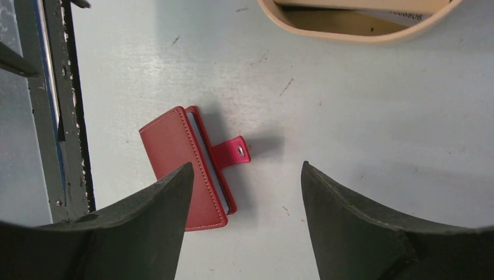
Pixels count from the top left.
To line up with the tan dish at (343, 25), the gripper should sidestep right.
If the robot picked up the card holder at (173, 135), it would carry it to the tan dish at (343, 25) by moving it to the right in the frame.
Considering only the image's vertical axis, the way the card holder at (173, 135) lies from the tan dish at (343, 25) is down.
